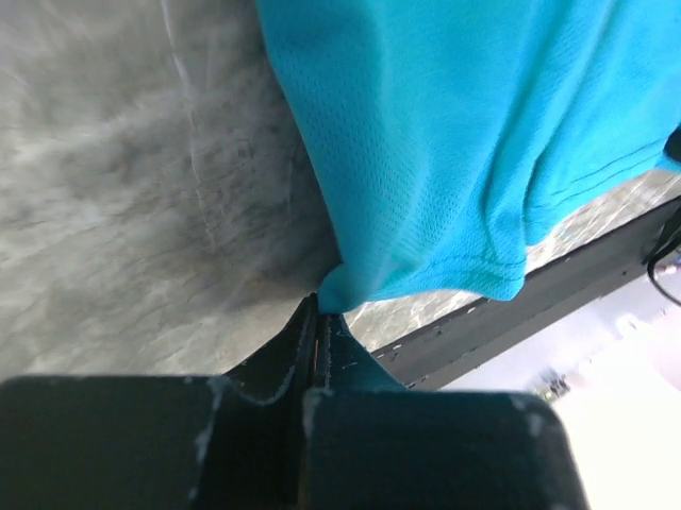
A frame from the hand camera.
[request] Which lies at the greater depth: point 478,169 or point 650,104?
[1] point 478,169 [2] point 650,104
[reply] 2
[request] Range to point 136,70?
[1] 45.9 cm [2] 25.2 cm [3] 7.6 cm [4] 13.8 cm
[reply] 3
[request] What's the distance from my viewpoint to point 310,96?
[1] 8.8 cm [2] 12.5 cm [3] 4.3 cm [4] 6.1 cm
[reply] 1
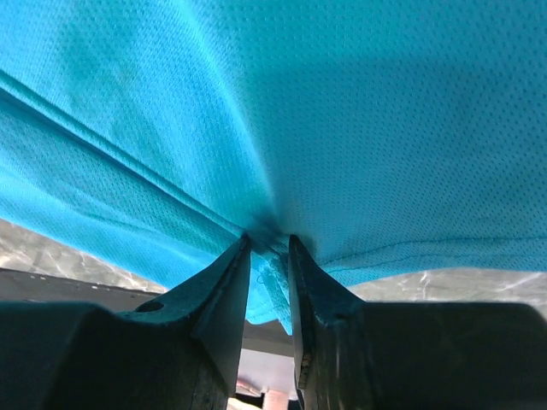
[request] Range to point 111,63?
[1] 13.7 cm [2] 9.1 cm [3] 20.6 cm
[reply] 2
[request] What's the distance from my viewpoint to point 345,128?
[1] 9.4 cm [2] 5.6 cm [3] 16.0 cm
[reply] 1
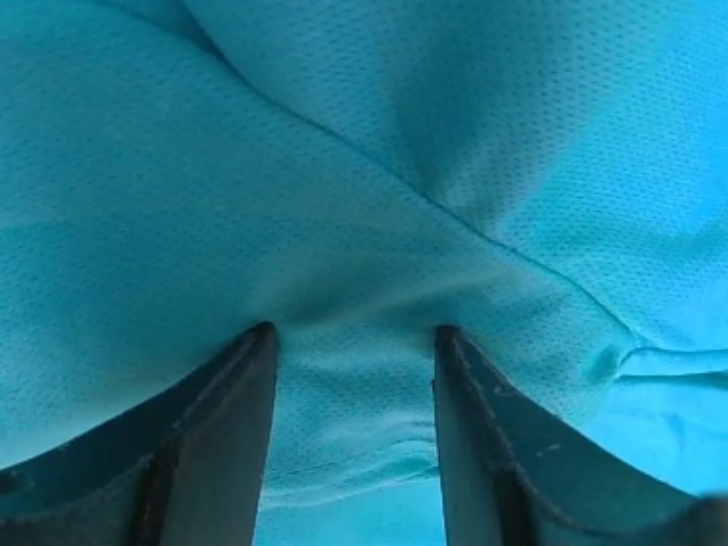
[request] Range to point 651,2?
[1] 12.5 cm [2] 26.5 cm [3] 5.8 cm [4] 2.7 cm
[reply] 1
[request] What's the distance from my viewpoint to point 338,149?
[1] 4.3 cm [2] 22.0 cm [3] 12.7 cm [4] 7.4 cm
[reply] 3
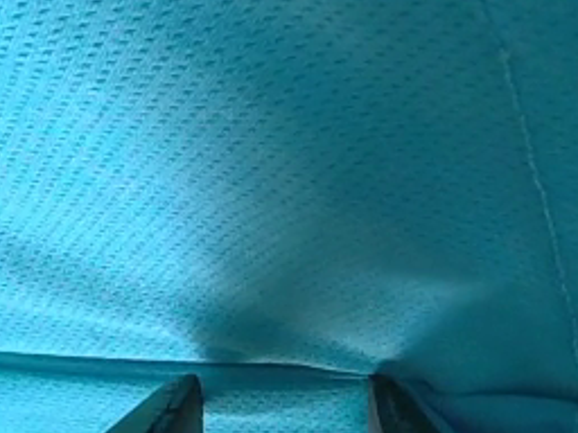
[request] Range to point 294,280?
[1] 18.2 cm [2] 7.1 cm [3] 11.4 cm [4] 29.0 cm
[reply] 3
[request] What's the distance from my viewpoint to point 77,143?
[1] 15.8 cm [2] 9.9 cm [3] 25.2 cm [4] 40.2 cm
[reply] 2
